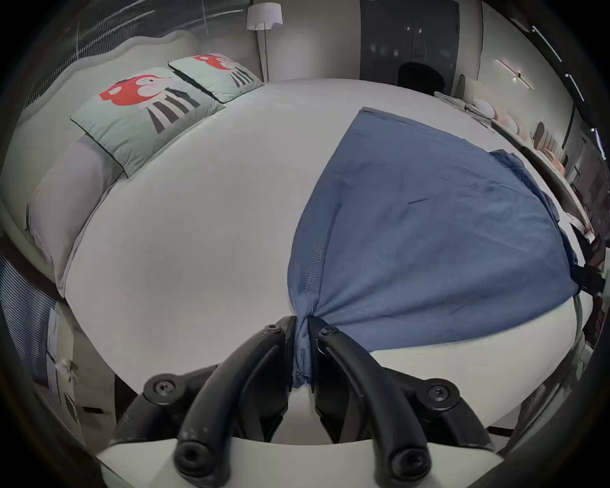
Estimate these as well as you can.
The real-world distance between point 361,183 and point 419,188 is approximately 8.4 cm.
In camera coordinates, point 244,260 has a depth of 15.0 cm.
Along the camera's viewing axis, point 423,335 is 13.3 cm out.
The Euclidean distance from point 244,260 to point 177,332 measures 9.9 cm.
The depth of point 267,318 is 13.0 cm.
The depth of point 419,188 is 20.6 cm.
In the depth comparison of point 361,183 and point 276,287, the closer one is point 276,287.
